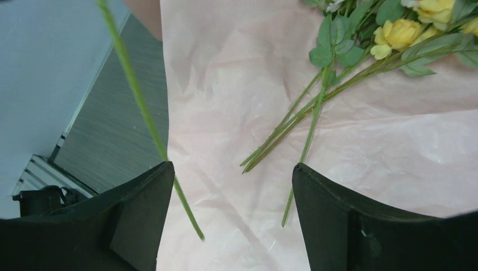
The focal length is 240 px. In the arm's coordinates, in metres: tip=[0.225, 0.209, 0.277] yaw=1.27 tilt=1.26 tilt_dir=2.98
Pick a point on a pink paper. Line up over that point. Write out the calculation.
Pink paper: at (394, 148)
Where the gripper would land: (298, 204)
Offset right in the image ~ 0.143 m
Offset up in the image ~ 0.072 m
Image right, in the arm's axes = (cos(yaw), sin(yaw)) = (cos(1.27), sin(1.27)) = (0.296, 0.955)
Image up, in the arm's axes = (-sin(yaw), cos(yaw)) = (-0.955, 0.296)
Move = offset right * image right + offset up * image up = 0.143 * (0.296, 0.955) + 0.072 * (-0.955, 0.296) = (-0.026, 0.158) m
New position = tip + move = (0.225, 0.209) + (-0.026, 0.158) = (0.199, 0.367) m
Distance to move = sqrt((-0.026)**2 + 0.158**2) = 0.160 m
Lined up before moving (within 0.02 m)? 0.160 >= 0.02, so no
